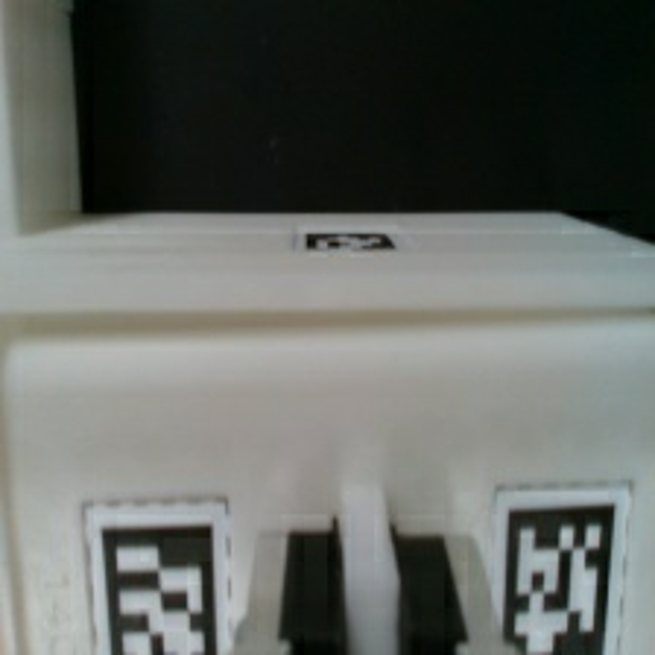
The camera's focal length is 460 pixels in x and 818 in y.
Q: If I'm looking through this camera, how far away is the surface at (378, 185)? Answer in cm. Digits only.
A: 13.3
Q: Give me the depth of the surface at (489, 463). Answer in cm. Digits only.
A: 8.3
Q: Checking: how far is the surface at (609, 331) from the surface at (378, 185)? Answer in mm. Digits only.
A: 67
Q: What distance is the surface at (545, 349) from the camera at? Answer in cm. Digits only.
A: 8.0
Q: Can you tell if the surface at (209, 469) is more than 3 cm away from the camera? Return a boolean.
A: True
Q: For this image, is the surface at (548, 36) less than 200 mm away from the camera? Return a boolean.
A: True
